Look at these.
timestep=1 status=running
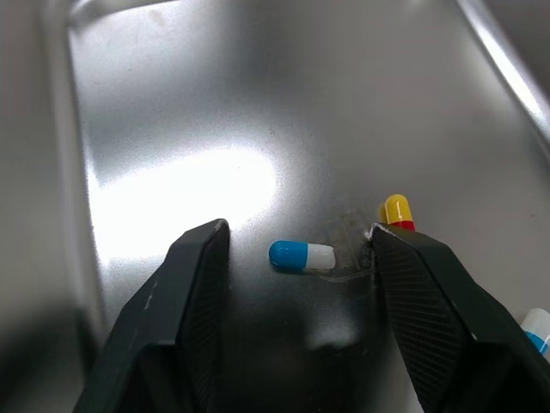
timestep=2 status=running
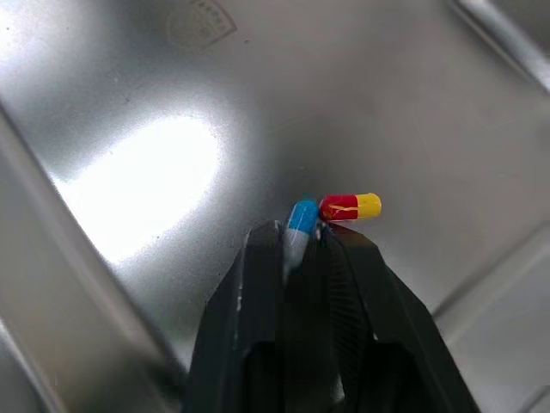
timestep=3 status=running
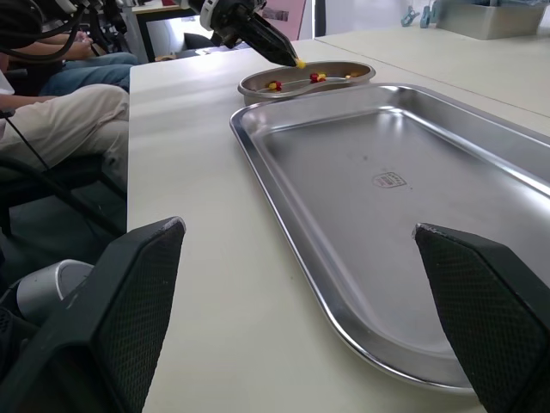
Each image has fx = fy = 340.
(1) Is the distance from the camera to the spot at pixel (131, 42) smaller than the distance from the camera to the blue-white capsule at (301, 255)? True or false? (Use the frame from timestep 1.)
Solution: false
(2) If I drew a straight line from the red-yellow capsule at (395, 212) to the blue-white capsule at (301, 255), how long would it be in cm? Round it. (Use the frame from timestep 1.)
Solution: 3
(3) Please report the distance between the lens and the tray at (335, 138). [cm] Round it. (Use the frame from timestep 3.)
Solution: 34
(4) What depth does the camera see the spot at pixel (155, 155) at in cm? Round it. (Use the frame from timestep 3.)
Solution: 36
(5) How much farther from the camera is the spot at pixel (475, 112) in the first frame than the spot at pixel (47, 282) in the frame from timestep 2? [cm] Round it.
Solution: 3
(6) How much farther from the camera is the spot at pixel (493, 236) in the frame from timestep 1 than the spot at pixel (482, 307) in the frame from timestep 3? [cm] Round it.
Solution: 4
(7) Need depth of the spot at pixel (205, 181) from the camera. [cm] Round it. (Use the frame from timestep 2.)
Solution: 11
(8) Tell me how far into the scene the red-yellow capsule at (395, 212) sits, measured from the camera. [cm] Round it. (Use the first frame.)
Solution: 10
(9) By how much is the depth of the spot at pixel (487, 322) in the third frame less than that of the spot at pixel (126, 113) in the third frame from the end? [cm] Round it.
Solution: 4
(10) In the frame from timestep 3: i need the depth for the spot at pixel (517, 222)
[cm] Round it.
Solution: 22
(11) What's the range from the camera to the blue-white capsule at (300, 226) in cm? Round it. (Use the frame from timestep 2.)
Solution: 9
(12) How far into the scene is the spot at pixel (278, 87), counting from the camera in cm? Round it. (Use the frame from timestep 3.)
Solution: 44
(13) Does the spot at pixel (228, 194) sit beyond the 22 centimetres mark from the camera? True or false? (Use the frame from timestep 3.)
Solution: true
